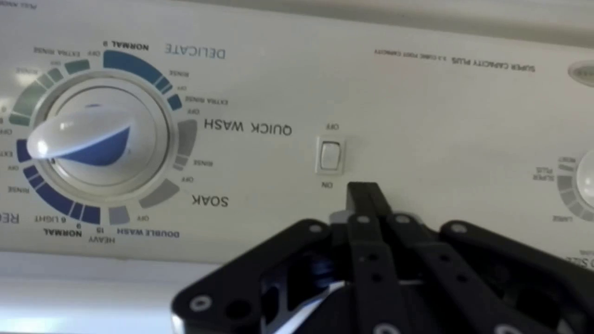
Q: How much is the width of the large cycle dial? Round it.
A: 7 cm or so.
Q: Give me the depth of the small white rocker switch. Round it.
A: Somewhere near 19 cm.
Q: How far away from the viewer does the large cycle dial sit? Round it.
A: The camera is 15 cm from the large cycle dial.
